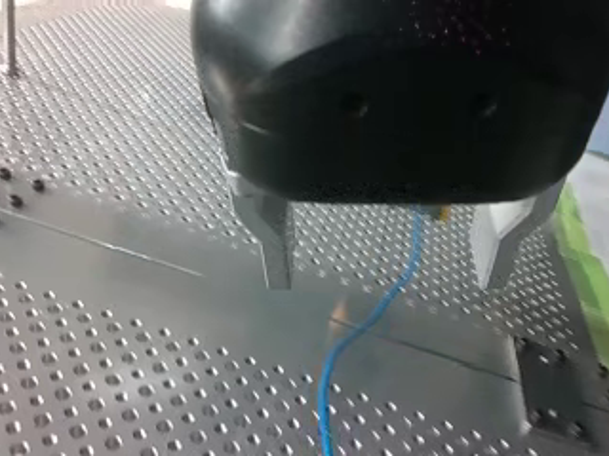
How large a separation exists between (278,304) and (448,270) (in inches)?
7.57

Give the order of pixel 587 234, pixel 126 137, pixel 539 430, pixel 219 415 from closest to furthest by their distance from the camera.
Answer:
pixel 219 415 < pixel 539 430 < pixel 126 137 < pixel 587 234

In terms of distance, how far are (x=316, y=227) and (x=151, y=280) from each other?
182mm

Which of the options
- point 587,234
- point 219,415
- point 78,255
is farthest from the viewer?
point 587,234

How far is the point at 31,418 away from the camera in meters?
0.32

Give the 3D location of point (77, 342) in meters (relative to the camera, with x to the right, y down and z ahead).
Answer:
(-0.141, 0.072, 0.369)

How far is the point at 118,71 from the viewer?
2.501ft

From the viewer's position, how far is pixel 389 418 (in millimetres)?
374

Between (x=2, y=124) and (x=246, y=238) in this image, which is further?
(x=2, y=124)

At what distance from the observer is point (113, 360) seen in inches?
14.31

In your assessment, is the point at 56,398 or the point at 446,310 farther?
the point at 446,310

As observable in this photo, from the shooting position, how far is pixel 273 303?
0.45 m

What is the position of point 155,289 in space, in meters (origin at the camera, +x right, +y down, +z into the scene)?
(-0.109, 0.045, 0.429)

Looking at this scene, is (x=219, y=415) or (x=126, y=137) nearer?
(x=219, y=415)

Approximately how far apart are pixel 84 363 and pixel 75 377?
12 mm

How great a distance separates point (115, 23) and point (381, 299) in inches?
26.28

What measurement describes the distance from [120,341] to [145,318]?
2.6 centimetres

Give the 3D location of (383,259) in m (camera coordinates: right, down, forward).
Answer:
(0.075, 0.030, 0.542)

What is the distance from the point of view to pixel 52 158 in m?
0.55

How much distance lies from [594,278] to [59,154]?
0.56 meters

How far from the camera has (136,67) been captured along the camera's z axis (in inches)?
31.14

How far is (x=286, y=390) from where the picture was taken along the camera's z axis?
37.4cm

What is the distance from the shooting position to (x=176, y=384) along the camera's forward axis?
1.176 ft
